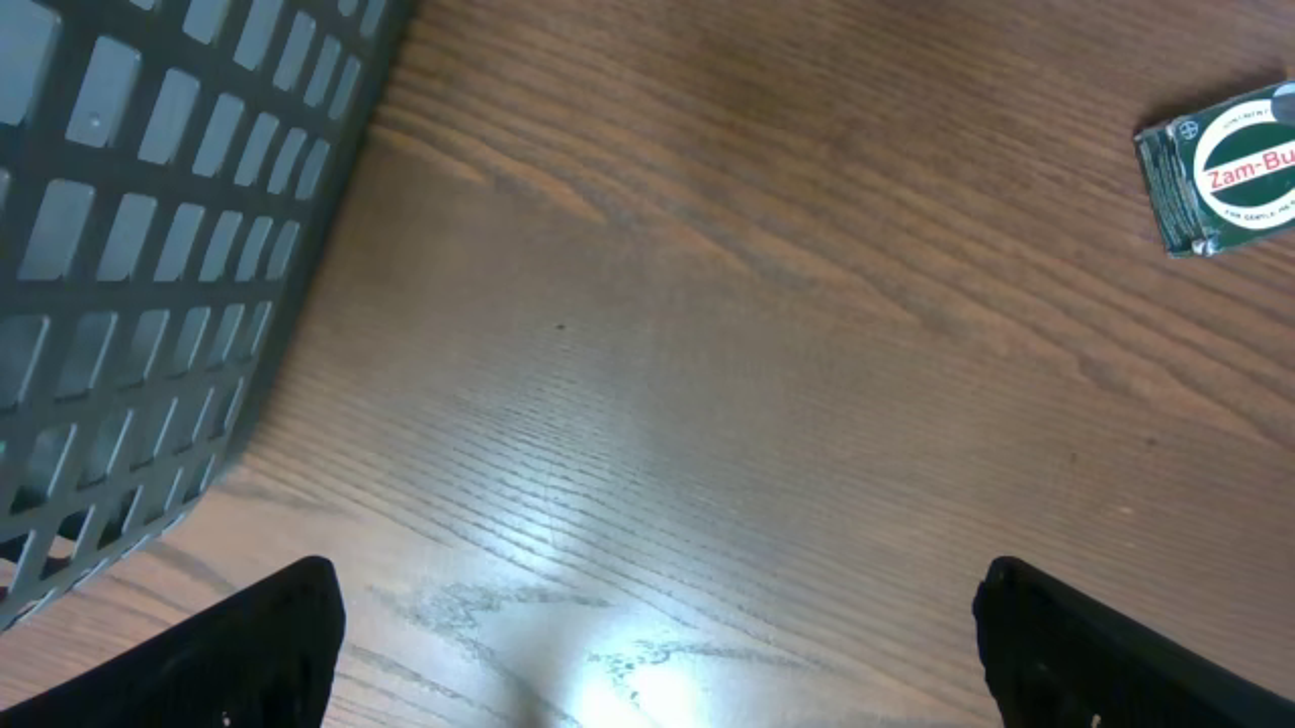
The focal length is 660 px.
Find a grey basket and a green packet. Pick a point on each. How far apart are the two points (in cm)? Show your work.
Grey basket: pixel (187, 104), depth ≈ 18.2 cm
Green packet: pixel (1217, 154), depth ≈ 28.5 cm
Difference across the image ≈ 37.8 cm
Depth difference = 28.5 − 18.2 = 10.3 cm
Total distance = √(difference across the image² + depth difference²) = √(37.8² + 10.3²) = 39.2 cm
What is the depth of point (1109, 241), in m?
0.313
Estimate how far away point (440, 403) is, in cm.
33.2
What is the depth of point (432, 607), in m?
0.341
